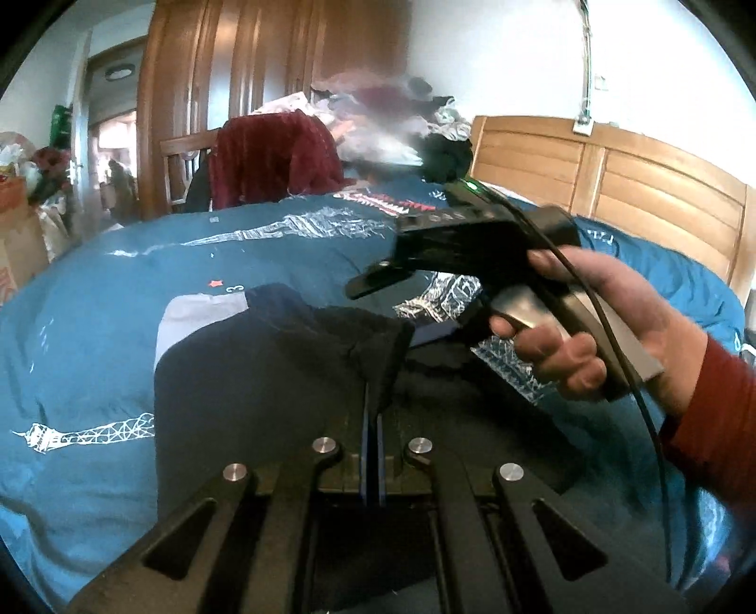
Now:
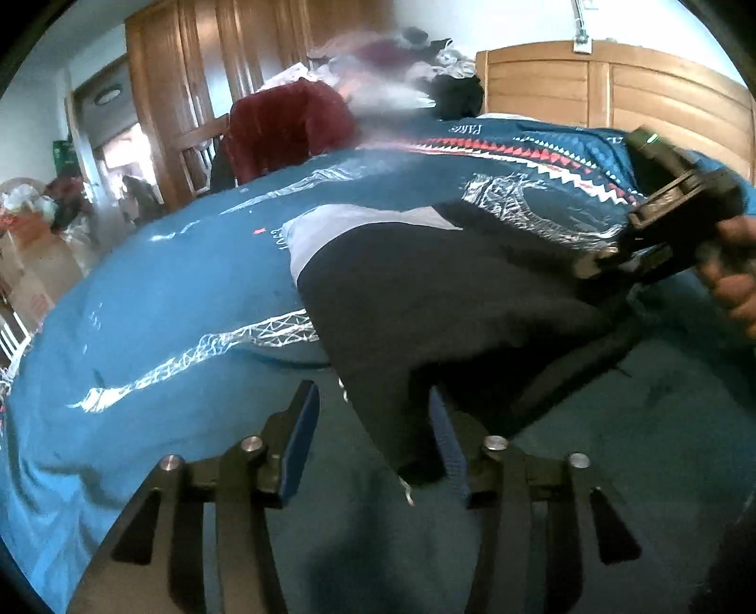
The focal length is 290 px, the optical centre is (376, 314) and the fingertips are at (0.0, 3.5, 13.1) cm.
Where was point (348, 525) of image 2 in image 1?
out of view
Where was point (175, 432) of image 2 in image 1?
[114, 507]
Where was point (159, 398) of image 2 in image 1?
[98, 463]
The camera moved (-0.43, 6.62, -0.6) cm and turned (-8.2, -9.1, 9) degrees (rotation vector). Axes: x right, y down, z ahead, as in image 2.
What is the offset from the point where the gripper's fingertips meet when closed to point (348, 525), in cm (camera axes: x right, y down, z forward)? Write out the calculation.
Same point in image 1: out of view, so can't triangulate
Depth ≈ 11.8 cm
Right of the camera ≈ -1.4 cm
Down from the camera ≈ 10.7 cm
Offset = (right, down, depth) − fingertips = (-1.4, 10.7, 11.8) − (0.0, 3.5, 13.1) = (-1.4, 7.2, -1.3) cm
Is that point where the fingertips would close? no
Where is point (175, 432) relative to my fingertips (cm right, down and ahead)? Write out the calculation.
Same point in image 1: (114, 507)
Lens distortion: too large to triangulate
Depth ≈ 16.4 cm
Right of the camera ≈ -15.0 cm
Down from the camera ≈ 8.8 cm
Offset = (right, down, depth) − fingertips = (-15.0, 8.8, 16.4) − (0.0, 3.5, 13.1) = (-15.0, 5.3, 3.3) cm
Is that point where the fingertips would close? no
